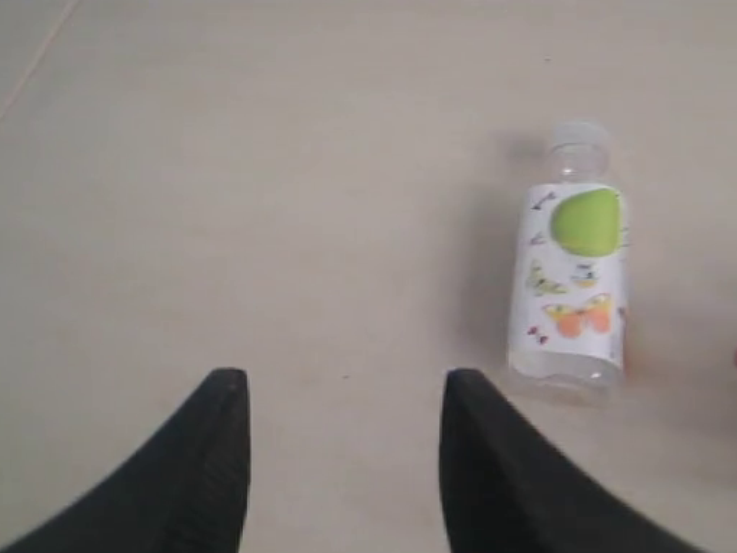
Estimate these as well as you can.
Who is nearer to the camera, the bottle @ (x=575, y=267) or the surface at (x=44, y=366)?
the bottle @ (x=575, y=267)

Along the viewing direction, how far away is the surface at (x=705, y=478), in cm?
about 40.6 centimeters

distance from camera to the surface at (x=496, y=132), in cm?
about 55.7 centimeters

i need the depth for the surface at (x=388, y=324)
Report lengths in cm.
about 52.5 centimeters

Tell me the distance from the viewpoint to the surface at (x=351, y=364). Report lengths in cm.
about 52.3 centimeters

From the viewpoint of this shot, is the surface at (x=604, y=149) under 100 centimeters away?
yes

